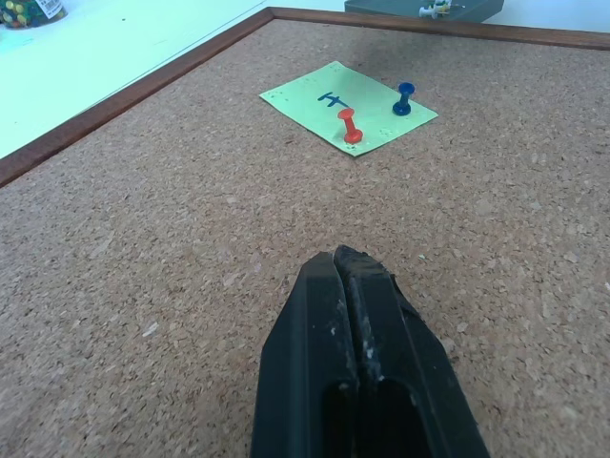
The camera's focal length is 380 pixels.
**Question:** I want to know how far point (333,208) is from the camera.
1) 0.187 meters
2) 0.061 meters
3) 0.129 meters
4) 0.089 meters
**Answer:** 3

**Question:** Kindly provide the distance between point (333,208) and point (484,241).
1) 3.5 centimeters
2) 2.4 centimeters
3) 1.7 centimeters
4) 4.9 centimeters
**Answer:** 4

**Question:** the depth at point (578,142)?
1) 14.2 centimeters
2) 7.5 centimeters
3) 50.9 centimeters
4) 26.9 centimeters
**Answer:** 1

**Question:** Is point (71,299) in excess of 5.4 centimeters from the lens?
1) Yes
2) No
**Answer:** 1

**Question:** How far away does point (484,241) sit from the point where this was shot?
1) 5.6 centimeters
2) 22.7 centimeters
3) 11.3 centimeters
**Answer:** 3

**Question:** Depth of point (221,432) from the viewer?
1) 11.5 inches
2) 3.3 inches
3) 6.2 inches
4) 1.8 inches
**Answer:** 2

